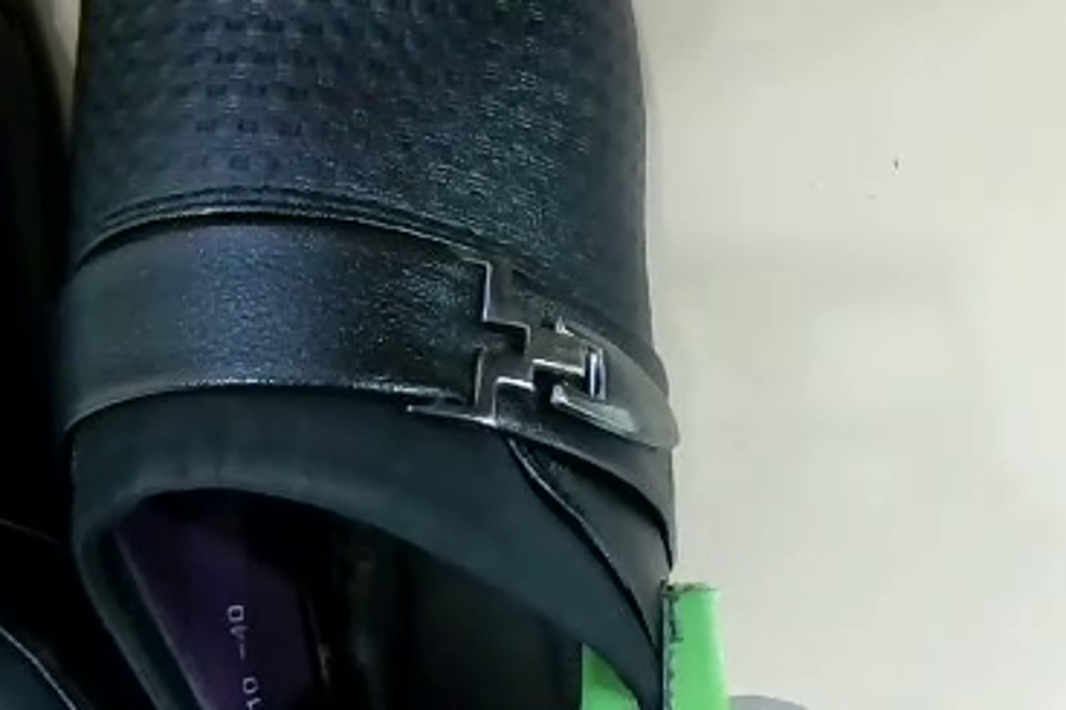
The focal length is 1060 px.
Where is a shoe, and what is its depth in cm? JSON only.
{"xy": [366, 418], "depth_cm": 10.2}
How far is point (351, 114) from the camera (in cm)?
11.0
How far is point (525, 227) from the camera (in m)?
0.12
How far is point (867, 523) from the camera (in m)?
0.21
